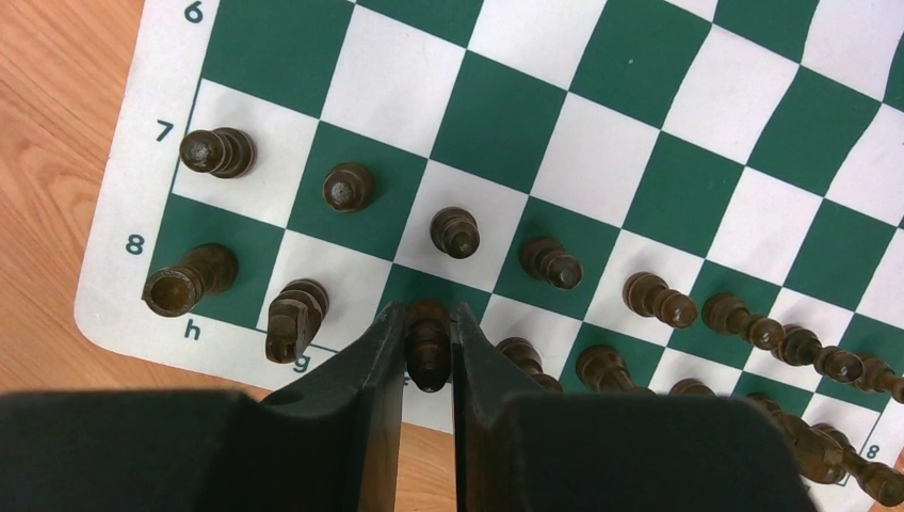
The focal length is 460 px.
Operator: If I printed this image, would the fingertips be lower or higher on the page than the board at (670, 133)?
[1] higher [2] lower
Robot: [2] lower
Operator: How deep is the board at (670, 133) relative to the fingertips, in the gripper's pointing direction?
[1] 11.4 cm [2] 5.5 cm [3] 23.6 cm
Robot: [2] 5.5 cm
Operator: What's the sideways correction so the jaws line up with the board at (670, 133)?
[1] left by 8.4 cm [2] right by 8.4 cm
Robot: [2] right by 8.4 cm
